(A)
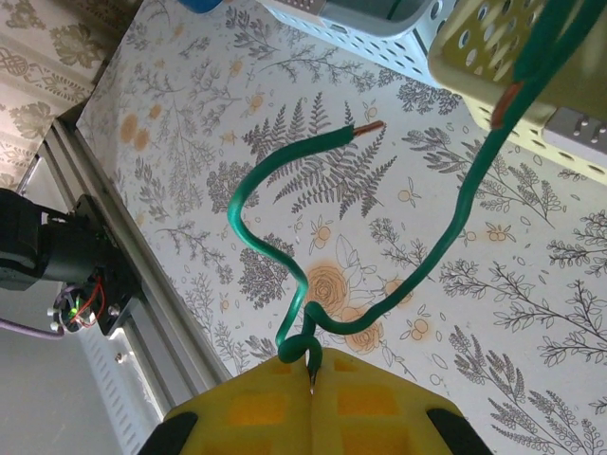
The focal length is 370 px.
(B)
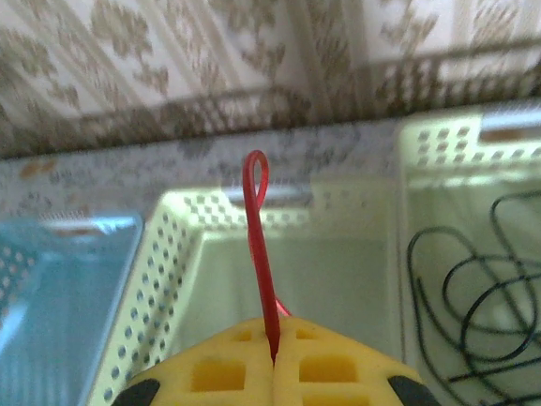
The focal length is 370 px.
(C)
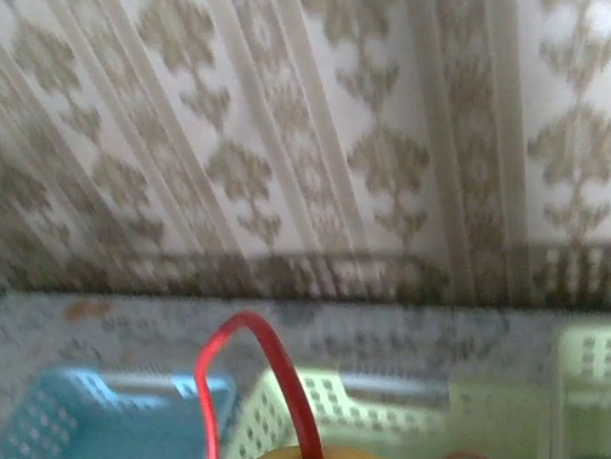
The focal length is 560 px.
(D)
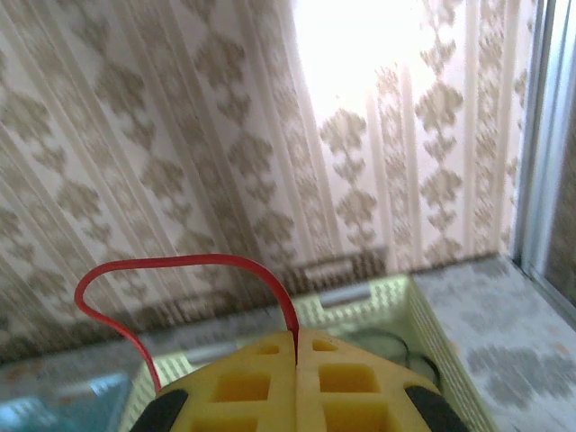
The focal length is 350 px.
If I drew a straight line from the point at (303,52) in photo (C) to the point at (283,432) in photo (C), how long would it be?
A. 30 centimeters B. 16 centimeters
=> A
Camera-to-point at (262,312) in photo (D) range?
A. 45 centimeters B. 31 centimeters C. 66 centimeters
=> C
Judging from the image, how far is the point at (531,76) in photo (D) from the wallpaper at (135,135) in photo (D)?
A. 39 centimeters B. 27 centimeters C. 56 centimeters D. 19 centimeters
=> C
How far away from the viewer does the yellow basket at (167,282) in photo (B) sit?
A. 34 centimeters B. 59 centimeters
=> A
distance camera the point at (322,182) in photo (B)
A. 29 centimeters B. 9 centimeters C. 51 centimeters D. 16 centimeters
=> A
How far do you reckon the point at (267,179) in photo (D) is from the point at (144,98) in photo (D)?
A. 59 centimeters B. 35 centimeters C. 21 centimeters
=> C
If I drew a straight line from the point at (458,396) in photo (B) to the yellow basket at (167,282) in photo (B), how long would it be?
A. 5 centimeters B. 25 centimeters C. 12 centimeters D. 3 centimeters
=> B
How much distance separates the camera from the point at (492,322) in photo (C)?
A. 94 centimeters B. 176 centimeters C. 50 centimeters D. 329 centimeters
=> C
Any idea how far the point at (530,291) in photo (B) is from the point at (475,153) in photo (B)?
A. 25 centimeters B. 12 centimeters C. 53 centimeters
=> B
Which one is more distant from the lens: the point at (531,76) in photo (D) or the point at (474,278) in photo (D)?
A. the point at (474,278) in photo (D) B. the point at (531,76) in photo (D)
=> A
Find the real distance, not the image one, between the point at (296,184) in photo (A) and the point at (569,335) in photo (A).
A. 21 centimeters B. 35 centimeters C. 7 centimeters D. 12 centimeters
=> A
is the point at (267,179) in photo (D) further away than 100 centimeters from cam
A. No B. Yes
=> A
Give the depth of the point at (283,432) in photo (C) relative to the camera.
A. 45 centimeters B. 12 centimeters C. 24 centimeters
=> A
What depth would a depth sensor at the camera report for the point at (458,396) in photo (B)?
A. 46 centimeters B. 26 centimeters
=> B
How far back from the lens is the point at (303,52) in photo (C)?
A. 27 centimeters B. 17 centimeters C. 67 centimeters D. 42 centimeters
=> D
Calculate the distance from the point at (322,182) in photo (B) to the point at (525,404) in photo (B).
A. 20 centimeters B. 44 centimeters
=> A
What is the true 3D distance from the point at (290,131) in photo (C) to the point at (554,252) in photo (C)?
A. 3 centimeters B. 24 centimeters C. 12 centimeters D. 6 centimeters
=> B
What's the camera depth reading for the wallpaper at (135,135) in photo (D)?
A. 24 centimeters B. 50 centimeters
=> B
